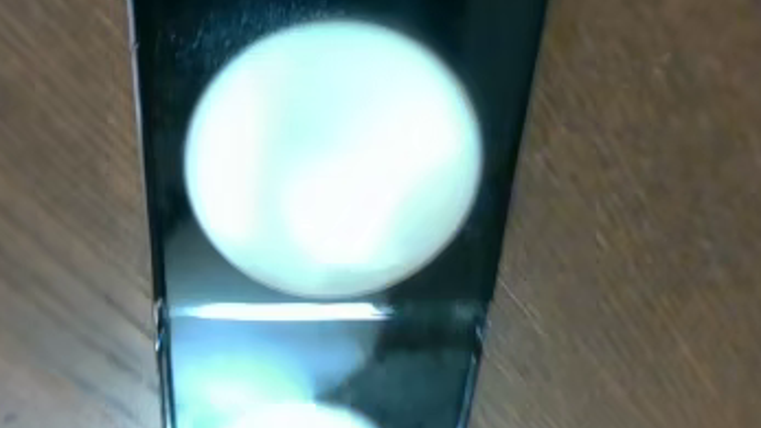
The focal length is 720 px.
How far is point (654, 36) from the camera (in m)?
0.139
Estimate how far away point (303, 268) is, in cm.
14.6
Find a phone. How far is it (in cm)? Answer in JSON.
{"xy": [338, 9], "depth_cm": 12.4}
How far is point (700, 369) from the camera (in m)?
0.179
